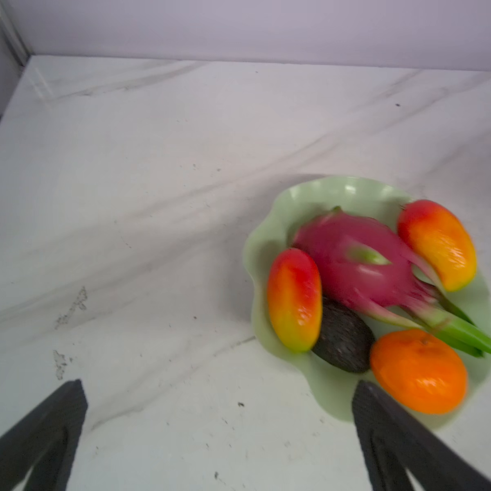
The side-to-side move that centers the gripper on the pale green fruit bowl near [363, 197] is 6.4 in to the right.
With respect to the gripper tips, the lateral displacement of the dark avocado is 4.4 in to the right.
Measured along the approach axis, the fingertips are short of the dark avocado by 4.7 in.
